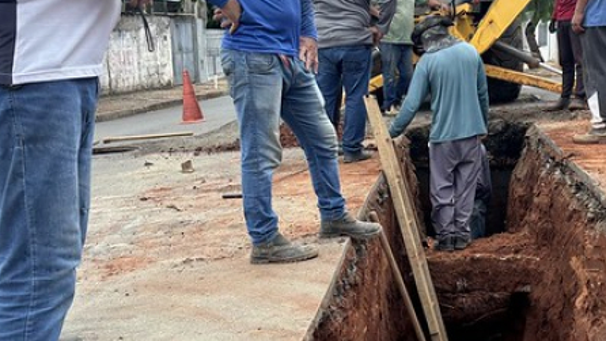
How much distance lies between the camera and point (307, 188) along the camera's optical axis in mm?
6503

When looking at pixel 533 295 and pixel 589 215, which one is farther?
pixel 533 295

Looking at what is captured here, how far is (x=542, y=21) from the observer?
91.9ft

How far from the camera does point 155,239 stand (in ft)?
17.6

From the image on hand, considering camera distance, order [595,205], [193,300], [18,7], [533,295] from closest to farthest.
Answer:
[18,7] → [193,300] → [595,205] → [533,295]

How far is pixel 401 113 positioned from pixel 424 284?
63.7 inches

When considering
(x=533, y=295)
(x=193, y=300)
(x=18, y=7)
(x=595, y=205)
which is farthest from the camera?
(x=533, y=295)

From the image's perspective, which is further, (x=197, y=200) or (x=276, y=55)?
(x=197, y=200)

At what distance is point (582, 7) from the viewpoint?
6.47 m

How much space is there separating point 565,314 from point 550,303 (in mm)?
458

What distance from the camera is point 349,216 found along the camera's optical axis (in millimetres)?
4613

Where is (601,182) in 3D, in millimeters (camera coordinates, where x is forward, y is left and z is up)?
(5291, -2028, -79)

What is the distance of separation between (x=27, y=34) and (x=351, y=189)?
4400 millimetres

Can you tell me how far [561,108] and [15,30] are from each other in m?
8.79

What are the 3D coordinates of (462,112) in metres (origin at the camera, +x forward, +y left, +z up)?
(6.66, -1.33, 0.49)

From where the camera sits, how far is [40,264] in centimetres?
203

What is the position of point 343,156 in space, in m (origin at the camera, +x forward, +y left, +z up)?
(7.72, -0.39, 0.13)

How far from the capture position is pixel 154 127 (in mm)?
14663

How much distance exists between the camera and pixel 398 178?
233 inches

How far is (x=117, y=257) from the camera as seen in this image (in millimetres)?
4991

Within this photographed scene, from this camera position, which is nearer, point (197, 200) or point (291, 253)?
point (291, 253)

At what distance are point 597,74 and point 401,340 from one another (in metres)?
2.78

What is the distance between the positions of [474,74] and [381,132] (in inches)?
54.6
